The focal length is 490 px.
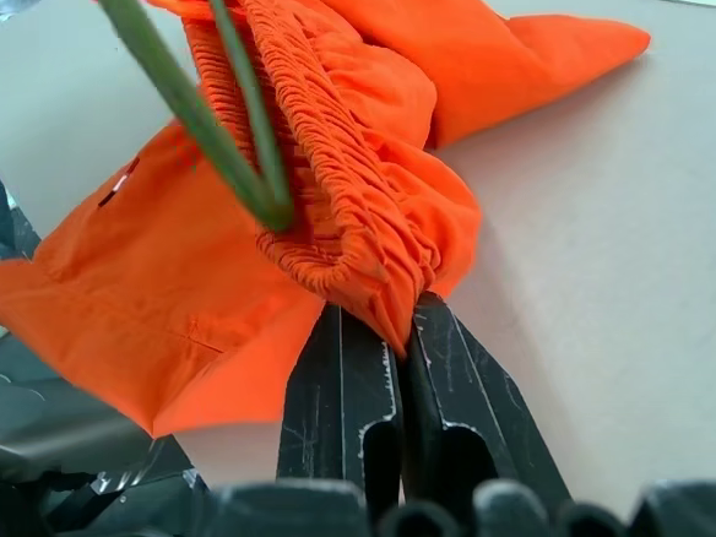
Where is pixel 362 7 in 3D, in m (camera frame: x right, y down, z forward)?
(0.002, -0.107, 0.195)

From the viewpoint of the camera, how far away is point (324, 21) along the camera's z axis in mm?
150

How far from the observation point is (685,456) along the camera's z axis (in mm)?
170

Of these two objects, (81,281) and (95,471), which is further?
(95,471)

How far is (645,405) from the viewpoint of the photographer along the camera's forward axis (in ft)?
0.599

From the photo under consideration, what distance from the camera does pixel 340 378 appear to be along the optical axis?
0.207 ft

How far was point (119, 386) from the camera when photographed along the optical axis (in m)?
0.198

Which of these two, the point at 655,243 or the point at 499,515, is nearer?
the point at 499,515

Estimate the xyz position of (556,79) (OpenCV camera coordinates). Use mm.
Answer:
(94, -90, 227)

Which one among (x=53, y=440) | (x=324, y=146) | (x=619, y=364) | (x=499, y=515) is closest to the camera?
(x=499, y=515)

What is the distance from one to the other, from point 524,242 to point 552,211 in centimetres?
2.5

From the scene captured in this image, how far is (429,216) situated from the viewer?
0.098 meters

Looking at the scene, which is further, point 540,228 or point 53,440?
point 53,440

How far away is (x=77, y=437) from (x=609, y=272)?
428 millimetres

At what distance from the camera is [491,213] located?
0.253 m

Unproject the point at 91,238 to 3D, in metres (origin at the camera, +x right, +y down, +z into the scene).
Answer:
(-0.139, -0.016, 0.245)

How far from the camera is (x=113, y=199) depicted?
0.817 ft

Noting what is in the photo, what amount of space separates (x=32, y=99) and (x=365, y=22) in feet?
1.242

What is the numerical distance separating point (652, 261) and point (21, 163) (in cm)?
43.1

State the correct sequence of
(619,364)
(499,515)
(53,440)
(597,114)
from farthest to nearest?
(53,440) > (597,114) > (619,364) > (499,515)

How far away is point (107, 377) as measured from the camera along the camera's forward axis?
20.2 centimetres

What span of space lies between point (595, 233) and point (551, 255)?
25 millimetres

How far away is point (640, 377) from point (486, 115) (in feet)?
0.430
